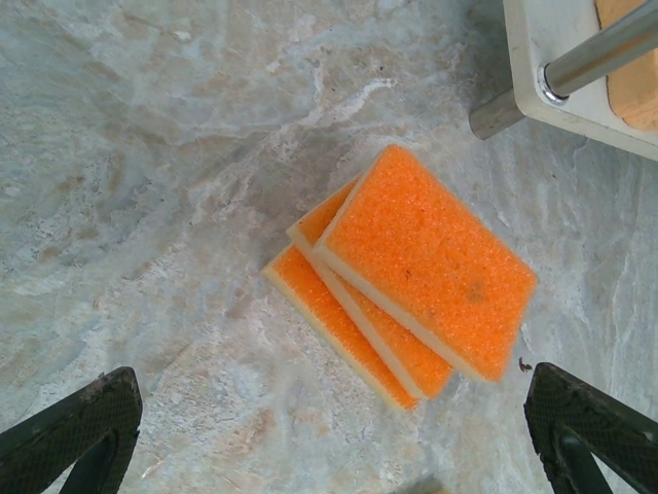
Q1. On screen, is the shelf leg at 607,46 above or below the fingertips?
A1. Above

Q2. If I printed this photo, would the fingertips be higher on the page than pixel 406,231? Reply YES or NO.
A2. NO

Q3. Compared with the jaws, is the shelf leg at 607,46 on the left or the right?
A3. Right

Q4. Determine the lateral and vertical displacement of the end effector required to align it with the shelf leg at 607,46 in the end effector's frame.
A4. Right 161 millimetres, then up 71 millimetres

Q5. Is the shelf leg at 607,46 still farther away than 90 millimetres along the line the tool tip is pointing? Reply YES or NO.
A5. YES

